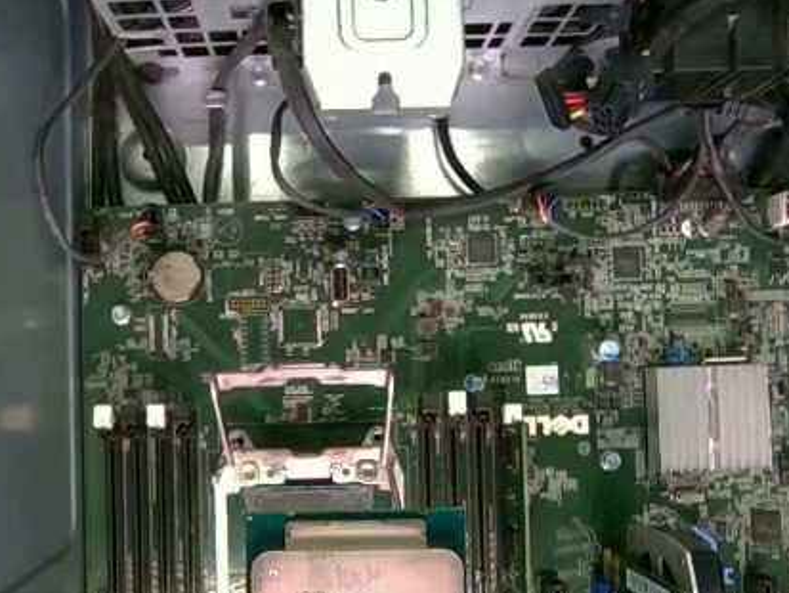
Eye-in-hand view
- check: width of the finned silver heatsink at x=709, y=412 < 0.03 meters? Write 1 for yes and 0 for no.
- 0
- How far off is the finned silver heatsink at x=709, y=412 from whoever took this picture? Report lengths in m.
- In camera coordinates, the finned silver heatsink at x=709, y=412 has a depth of 0.292 meters.
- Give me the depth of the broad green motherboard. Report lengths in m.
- The distance from the camera to the broad green motherboard is 0.301 meters.
